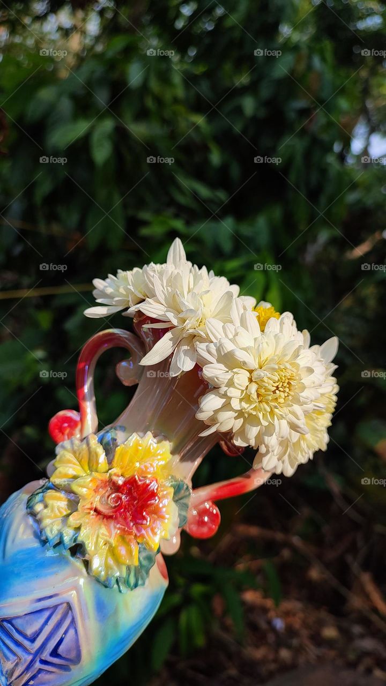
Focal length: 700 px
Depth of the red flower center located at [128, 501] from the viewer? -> 26.0 centimeters.
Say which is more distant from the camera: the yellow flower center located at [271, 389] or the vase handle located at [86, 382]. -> The vase handle.
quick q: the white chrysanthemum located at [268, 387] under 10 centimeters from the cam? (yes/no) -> No.
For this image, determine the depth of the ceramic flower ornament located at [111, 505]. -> 25.9 centimeters.
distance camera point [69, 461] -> 26.9 centimeters.
